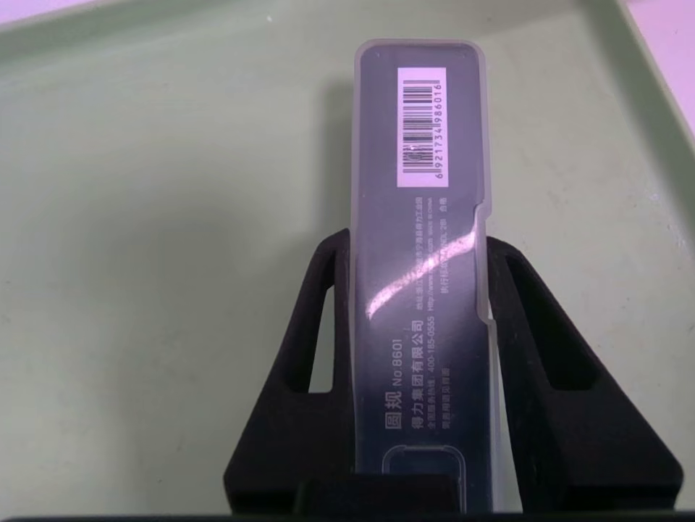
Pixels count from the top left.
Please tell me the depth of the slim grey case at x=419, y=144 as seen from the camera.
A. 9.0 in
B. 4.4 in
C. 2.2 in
B.
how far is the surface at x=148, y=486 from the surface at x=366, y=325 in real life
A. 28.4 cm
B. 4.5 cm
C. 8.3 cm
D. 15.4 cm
C.
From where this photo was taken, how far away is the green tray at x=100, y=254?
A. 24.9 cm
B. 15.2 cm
B.
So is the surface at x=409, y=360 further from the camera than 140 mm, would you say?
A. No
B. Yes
A.
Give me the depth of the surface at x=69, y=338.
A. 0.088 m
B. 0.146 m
B.
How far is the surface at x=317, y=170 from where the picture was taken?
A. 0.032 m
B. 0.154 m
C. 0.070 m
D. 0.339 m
B.
